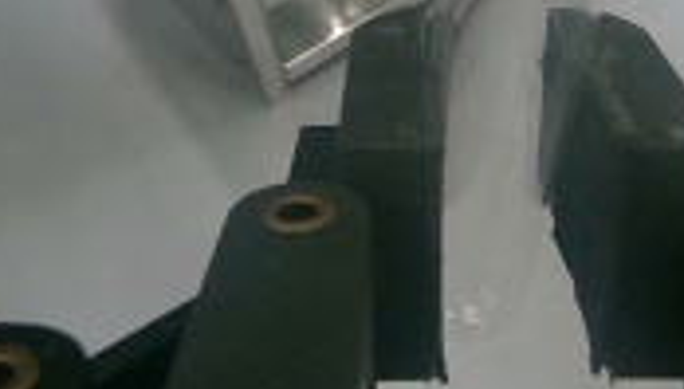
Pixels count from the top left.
Identify the one closer to the camera: the point at <13, 292> or the point at <399, 261>. Reply in plain English.
Looks like the point at <399, 261>.

Identify the one closer to the camera: the point at <186, 178> or the point at <513, 375>. Reply in plain English.
Looks like the point at <513, 375>.

Identify the one closer to the camera: the point at <273, 56> or the point at <343, 241>. Reply in plain English.
Looks like the point at <343, 241>.

How far is the point at <399, 261> located from the point at <343, 241>? Reply in plain English.
The distance is about 1.1 cm.

So how far is the point at <13, 292> from the point at <273, 56>? Reply in plain English.
They're about 9.4 cm apart.

The point at <241, 174> is how far from the camera? Reply in plain English.
Maybe 25.1 cm.

